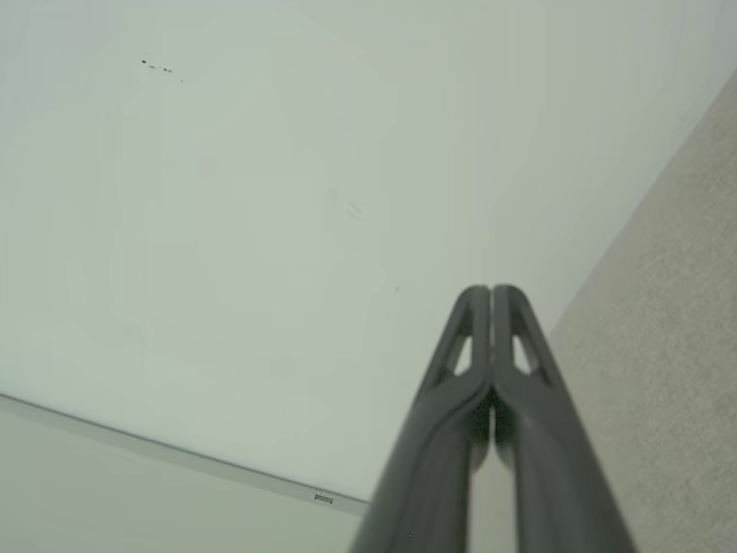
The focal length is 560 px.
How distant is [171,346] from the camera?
0.992 metres

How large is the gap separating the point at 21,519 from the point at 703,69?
3.528ft

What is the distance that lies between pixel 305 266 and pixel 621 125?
0.461 m

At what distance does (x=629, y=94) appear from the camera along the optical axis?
1.781 feet

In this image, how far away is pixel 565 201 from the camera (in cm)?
63.8

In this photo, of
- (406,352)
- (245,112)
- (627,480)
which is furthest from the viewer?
(406,352)

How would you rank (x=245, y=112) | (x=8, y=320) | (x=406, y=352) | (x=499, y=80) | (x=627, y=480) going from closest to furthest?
(x=627, y=480), (x=499, y=80), (x=245, y=112), (x=406, y=352), (x=8, y=320)

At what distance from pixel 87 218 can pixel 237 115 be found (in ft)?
0.997

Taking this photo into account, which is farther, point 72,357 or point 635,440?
point 72,357

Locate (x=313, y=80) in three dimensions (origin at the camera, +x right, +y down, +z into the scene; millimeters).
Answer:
(-59, -220, 646)

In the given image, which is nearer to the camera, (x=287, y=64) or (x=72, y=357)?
(x=287, y=64)

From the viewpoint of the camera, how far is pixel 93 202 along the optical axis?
845mm

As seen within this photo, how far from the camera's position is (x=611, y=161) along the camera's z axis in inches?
23.29

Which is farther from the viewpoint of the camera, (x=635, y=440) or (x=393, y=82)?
(x=393, y=82)

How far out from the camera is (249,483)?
1.118 m

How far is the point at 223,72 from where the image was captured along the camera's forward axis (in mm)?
676

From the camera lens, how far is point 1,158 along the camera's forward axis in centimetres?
83.0

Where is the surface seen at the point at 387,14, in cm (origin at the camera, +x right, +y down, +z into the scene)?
(2.0, -27.0, 57.6)

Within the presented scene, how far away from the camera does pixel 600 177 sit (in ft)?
1.987

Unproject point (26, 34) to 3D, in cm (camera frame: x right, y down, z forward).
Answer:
(-38.6, -27.8, 71.4)

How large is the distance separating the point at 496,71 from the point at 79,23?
47.0 cm

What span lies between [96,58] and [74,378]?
0.615 metres

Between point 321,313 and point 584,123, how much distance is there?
0.471 m
